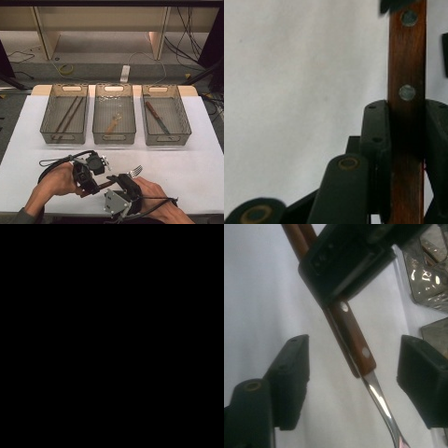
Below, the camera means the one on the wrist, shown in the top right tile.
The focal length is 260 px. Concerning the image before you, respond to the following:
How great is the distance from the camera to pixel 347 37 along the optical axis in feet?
0.502

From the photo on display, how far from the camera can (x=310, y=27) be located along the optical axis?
6.03 inches

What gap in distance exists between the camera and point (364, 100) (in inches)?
6.25

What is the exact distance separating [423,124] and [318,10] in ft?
0.325

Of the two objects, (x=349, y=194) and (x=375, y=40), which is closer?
(x=349, y=194)

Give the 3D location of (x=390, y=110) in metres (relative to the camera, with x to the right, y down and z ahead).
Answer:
(0.019, -0.001, 0.088)

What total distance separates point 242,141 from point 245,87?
0.105ft

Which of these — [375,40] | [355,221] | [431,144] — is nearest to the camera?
[355,221]

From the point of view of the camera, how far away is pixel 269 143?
0.543 feet

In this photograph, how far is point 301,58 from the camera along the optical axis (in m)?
0.156

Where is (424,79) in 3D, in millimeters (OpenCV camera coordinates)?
(29, -11, 83)

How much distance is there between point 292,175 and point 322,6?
10.2 centimetres

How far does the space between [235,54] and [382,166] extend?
0.399 ft

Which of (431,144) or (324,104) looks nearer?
(431,144)

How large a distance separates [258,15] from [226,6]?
0.017 meters

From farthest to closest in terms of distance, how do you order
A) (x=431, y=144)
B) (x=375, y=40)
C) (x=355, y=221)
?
(x=375, y=40), (x=431, y=144), (x=355, y=221)

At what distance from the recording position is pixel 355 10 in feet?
0.493

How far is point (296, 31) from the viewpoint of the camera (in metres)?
0.154

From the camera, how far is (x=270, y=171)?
16.8 cm

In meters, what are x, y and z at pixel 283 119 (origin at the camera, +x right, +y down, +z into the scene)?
(-0.030, 0.004, 0.163)

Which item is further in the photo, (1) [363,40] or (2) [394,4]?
(1) [363,40]

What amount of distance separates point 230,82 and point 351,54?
0.070 m

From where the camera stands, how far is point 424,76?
83mm
